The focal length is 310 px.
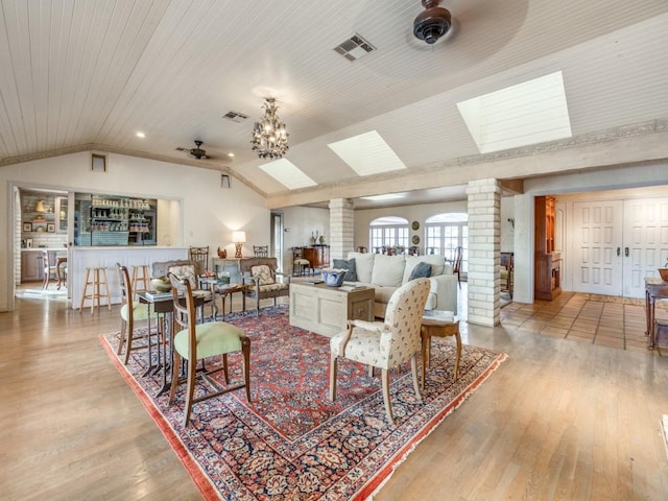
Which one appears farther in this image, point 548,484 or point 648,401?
point 648,401

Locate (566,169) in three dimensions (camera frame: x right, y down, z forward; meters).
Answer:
(3.12, -1.09, 4.13)

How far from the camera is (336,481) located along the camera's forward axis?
1666 millimetres

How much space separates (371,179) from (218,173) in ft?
13.9

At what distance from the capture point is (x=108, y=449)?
195 centimetres

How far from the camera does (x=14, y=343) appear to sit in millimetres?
3801

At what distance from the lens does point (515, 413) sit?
2.35 metres

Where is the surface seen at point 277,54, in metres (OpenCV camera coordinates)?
(-0.58, -2.01, 3.16)

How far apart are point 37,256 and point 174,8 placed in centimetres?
1033

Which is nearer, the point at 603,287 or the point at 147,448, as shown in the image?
the point at 147,448

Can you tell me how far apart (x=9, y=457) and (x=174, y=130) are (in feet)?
16.4

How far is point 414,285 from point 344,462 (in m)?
1.23

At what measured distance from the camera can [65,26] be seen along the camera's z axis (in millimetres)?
2371

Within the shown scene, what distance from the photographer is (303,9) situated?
253 centimetres

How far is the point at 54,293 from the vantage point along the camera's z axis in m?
7.21

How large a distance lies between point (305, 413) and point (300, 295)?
2.26 meters

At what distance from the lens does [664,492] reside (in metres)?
1.62

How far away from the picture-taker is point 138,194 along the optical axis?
6.88m

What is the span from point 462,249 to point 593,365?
7.36 m

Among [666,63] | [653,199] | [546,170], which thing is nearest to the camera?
[666,63]

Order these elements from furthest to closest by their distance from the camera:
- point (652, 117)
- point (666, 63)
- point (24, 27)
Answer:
1. point (652, 117)
2. point (666, 63)
3. point (24, 27)

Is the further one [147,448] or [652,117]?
[652,117]

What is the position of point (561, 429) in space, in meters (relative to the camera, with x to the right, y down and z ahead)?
(1.59, 1.25, 2.16)
